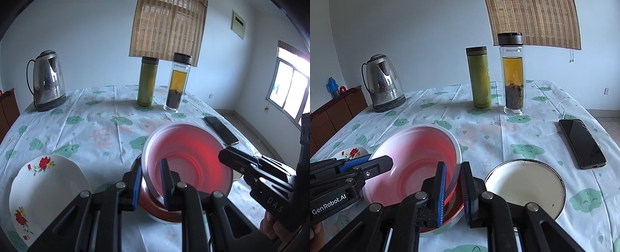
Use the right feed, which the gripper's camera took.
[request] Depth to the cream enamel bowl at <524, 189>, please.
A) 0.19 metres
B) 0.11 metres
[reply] A
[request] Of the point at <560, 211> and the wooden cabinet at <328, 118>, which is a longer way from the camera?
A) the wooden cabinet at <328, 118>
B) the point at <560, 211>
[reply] A
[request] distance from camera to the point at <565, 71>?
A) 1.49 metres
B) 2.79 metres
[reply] A
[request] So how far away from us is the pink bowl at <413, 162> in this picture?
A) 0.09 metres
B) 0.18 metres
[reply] B
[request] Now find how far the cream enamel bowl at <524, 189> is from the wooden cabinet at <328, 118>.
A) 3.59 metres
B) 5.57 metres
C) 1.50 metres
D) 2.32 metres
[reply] D
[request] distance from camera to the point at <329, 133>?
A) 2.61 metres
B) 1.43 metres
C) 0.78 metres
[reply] B
